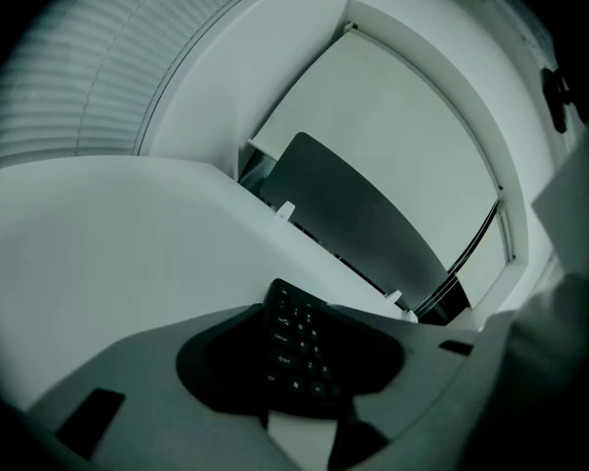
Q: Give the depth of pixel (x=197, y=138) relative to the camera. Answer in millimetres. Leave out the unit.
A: 354
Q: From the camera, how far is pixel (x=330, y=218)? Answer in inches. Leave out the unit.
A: 17.5
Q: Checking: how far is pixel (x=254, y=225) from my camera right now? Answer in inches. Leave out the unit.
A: 12.7
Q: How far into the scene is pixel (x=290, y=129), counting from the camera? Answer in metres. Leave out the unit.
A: 0.529
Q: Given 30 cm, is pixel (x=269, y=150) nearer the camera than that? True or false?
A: false
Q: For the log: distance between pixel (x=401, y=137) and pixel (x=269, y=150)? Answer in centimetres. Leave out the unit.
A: 57.1
